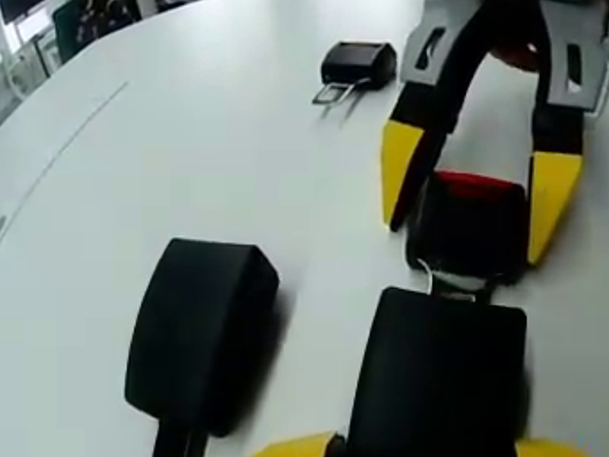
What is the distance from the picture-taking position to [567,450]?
0.226 feet

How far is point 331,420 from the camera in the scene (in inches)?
4.95

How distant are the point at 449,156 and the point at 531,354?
4.86 inches

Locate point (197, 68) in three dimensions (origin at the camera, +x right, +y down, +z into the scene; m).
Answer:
(-0.132, -0.179, 0.395)

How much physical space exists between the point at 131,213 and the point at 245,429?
0.169 m

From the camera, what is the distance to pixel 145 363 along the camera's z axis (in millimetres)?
133

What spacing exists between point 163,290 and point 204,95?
0.242m

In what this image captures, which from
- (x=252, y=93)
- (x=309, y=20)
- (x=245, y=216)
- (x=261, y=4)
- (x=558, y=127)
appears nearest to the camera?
(x=558, y=127)

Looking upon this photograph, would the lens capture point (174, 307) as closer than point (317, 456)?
No

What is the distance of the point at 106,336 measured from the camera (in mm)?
180

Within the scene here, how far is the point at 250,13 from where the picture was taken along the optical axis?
0.529 metres

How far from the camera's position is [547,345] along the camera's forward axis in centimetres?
11.9

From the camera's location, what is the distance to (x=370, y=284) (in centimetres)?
15.9

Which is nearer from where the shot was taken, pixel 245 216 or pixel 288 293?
pixel 288 293

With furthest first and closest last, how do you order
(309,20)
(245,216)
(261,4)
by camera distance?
(261,4), (309,20), (245,216)

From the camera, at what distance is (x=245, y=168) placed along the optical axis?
0.237 m

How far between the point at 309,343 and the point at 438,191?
8.2cm

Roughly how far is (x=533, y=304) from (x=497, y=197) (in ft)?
0.158

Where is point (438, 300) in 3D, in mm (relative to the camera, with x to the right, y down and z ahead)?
(42, 23, 112)

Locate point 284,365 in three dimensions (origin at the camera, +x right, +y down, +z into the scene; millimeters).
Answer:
(-10, 54, 145)

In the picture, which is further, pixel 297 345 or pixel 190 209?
pixel 190 209

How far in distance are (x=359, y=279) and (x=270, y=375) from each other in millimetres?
57

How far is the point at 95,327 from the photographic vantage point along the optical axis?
0.610 feet
